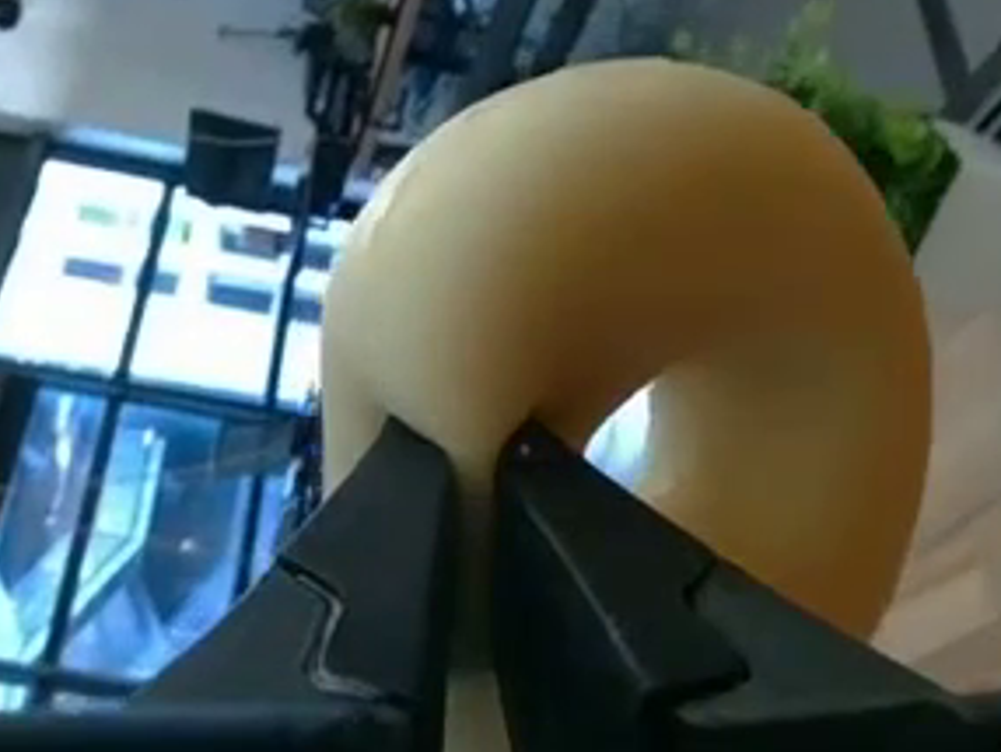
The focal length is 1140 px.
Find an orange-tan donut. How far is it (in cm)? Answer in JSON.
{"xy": [628, 236], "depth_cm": 10.4}
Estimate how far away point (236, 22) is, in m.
4.85
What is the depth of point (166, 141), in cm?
491.8
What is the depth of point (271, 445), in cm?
469.1
